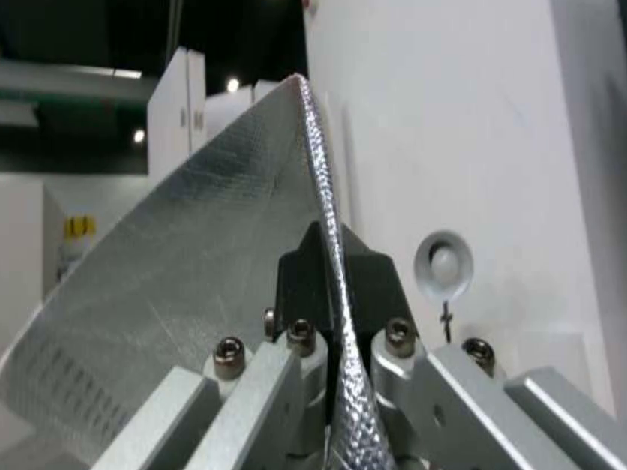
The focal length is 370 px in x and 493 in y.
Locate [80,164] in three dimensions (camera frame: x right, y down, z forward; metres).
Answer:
(-3.436, -0.778, 5.201)

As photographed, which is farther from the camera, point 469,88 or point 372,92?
point 372,92

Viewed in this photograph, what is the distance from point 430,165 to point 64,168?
554.8 centimetres

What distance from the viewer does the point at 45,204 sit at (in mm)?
3075

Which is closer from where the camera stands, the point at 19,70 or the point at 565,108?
the point at 565,108

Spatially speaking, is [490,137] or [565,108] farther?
[490,137]

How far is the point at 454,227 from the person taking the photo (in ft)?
3.71

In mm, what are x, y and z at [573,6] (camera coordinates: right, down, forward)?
(625, -414, 894)

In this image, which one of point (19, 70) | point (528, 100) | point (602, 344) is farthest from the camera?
point (19, 70)

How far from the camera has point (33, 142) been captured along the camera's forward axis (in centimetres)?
491.4

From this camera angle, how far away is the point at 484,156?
1.03m

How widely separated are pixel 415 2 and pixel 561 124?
638 mm

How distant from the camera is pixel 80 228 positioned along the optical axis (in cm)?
369.0

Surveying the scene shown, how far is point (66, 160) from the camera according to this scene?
16.682 feet

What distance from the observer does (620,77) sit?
923 millimetres

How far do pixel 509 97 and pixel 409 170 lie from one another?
0.41 m

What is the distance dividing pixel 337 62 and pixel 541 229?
3.779 ft

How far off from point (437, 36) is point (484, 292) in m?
0.62

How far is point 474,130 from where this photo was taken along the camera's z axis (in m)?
1.06

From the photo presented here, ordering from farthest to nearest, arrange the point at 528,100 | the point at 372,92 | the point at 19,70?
the point at 19,70 → the point at 372,92 → the point at 528,100

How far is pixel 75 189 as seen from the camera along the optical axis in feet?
17.06

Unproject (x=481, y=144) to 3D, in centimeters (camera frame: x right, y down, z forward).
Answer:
(47.2, -19.1, 104.3)

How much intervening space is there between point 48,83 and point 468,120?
4082 millimetres
